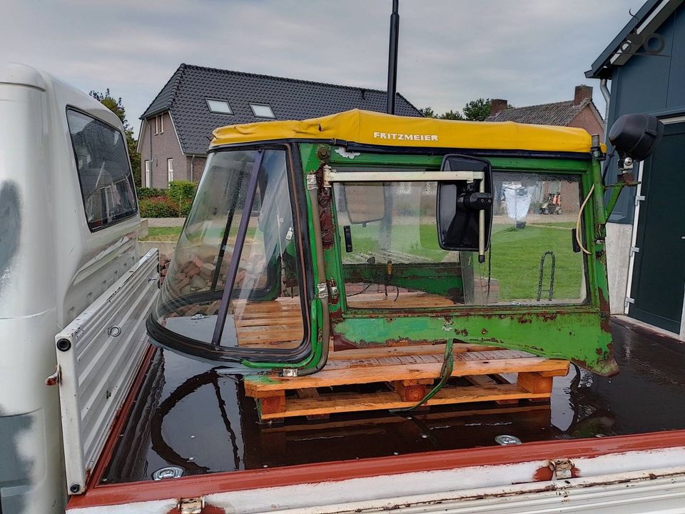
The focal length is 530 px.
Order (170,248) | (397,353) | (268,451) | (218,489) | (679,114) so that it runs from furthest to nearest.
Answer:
(170,248) → (679,114) → (397,353) → (268,451) → (218,489)

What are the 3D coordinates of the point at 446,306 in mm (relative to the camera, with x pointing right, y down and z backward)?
(512, 245, -2629)

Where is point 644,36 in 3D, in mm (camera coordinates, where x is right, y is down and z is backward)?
(3267, -2380, -5758)

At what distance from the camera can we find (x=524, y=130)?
2.63 m

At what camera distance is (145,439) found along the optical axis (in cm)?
245

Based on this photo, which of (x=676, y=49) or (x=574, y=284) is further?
(x=676, y=49)

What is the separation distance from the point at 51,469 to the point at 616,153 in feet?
9.42

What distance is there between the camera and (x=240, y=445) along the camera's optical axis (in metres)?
2.41

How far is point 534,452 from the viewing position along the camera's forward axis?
2197mm

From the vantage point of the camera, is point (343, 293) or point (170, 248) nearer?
point (343, 293)

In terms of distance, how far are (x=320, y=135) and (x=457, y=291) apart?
1404mm

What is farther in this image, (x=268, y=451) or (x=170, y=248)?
(x=170, y=248)

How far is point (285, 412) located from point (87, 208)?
1.34 metres

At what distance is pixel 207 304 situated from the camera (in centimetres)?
269

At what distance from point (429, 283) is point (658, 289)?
11.7 feet

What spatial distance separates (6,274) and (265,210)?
1.07 meters

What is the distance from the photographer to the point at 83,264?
7.70 ft

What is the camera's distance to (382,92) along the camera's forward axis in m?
26.6

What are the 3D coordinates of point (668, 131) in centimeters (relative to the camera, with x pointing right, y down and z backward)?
(333, -128, -544)

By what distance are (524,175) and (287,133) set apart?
120 centimetres

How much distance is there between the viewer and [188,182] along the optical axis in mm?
19844

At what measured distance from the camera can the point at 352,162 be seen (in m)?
2.49

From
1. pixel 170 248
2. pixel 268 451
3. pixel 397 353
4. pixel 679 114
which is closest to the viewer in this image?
pixel 268 451
